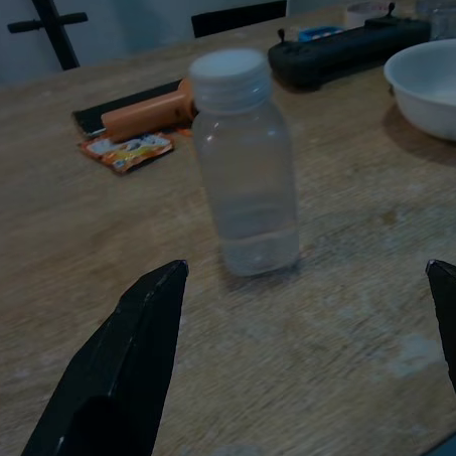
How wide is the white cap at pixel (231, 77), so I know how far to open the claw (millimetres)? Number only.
36

